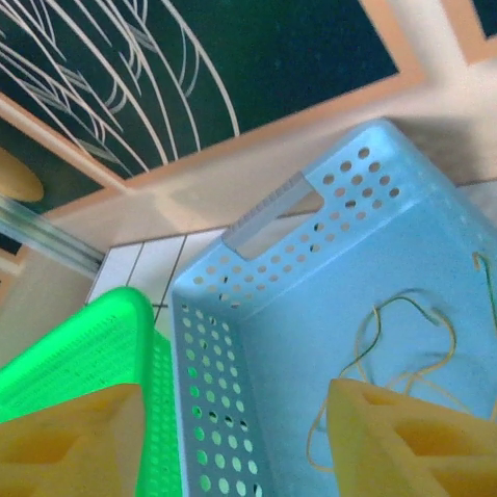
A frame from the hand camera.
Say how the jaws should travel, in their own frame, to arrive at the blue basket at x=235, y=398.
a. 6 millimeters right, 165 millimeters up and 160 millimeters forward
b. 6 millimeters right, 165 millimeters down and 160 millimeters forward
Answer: b.
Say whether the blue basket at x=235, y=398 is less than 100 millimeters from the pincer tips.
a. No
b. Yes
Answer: a.
